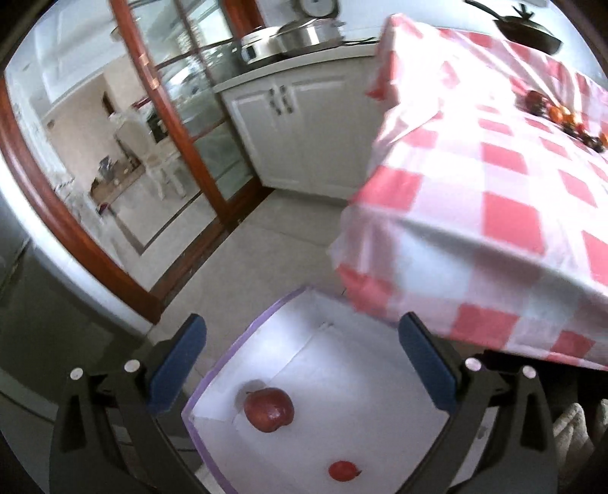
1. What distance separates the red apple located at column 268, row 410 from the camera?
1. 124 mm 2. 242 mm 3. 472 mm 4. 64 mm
2. 242 mm
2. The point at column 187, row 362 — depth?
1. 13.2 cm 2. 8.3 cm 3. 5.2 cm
2. 8.3 cm
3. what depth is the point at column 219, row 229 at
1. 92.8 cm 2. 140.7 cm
2. 140.7 cm
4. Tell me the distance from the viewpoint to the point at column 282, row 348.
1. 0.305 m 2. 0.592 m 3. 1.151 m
1. 0.305 m
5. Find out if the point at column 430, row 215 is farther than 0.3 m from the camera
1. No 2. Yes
1. No
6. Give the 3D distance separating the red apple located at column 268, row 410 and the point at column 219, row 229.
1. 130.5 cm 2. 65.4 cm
1. 130.5 cm
